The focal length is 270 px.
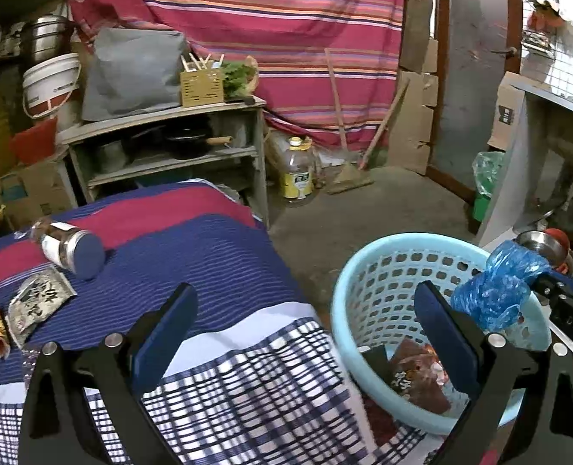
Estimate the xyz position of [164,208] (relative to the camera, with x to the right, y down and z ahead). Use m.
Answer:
(-0.180, -0.032, 0.362)

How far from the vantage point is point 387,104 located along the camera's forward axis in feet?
4.817

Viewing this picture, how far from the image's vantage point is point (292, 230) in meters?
1.172

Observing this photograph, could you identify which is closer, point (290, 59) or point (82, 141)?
point (82, 141)

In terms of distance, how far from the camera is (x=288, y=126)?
4.399 ft

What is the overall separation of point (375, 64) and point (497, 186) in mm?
1087

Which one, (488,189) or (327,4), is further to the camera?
(327,4)

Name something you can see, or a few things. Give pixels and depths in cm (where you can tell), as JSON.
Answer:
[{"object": "oil bottle", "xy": [297, 174], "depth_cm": 124.2}, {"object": "light blue perforated basket", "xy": [373, 281], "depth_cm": 31.1}, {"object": "broom", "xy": [347, 177], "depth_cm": 147.4}, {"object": "crumpled blue plastic bag", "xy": [498, 289], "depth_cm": 16.4}, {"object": "jar", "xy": [70, 247]}]

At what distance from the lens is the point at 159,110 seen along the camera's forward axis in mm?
809

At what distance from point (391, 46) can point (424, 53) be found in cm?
23.8

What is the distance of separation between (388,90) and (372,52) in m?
0.280

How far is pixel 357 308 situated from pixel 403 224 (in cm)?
101.5

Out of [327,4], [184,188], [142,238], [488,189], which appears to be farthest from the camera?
[327,4]

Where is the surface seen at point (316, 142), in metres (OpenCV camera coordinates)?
(0.167, -0.506, 1.434)

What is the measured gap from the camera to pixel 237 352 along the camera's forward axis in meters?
0.199

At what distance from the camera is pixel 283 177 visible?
4.142 ft

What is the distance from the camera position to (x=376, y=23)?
112.0cm

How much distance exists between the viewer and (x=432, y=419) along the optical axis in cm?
12.6
